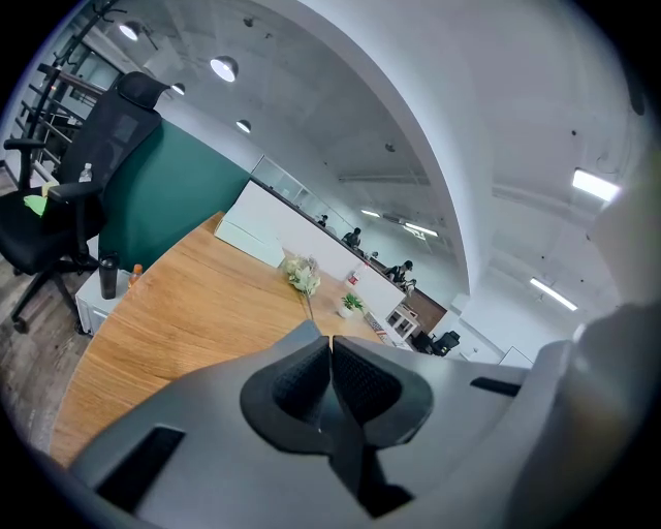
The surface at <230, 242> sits 43.4 cm from the camera.
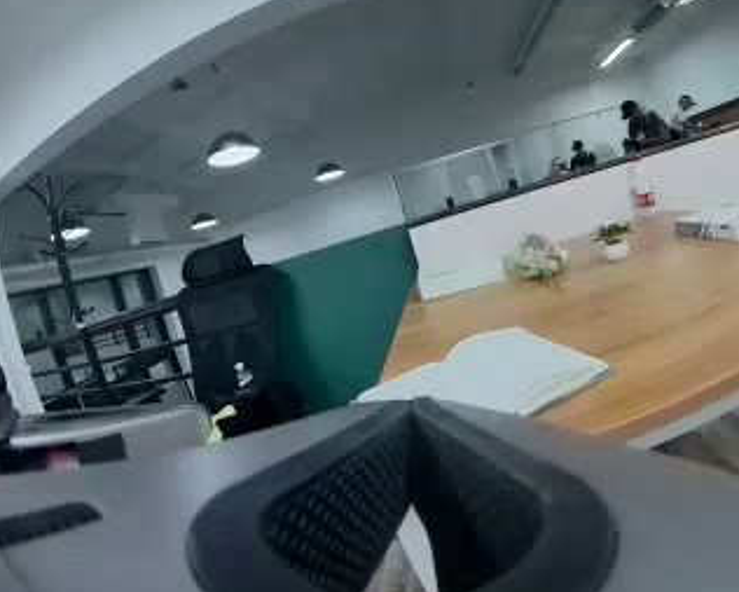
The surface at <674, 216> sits 87.5 cm from the camera.
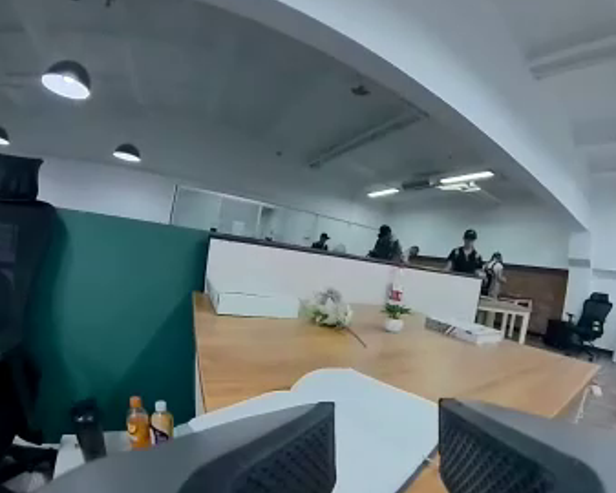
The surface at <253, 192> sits 575.1 cm from the camera.
